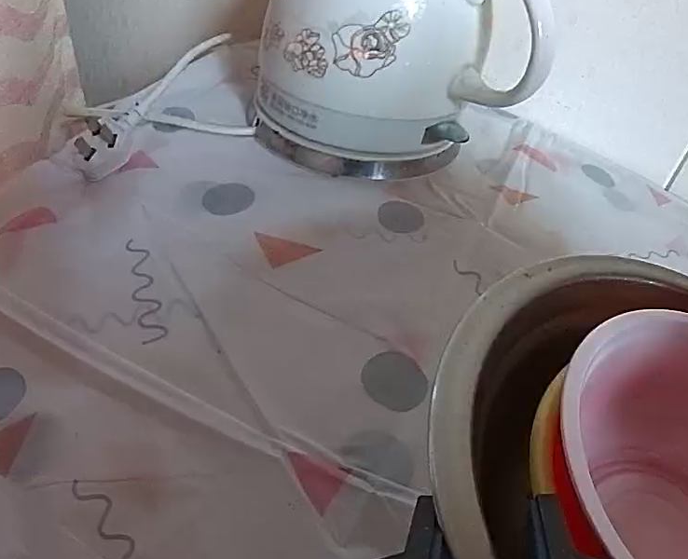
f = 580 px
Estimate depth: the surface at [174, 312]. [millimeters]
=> From the lens, the surface at [174, 312] is about 264 mm away.
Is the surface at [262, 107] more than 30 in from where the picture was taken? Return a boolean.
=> false
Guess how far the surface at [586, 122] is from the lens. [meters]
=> The range from the camera to the surface at [586, 122] is 0.448 m.
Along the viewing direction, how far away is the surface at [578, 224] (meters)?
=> In this image, the depth of the surface at [578, 224] is roughly 0.367 m.
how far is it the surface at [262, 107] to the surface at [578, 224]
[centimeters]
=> The distance of the surface at [262, 107] from the surface at [578, 224] is about 22.9 cm.
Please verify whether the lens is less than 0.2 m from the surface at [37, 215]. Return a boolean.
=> false
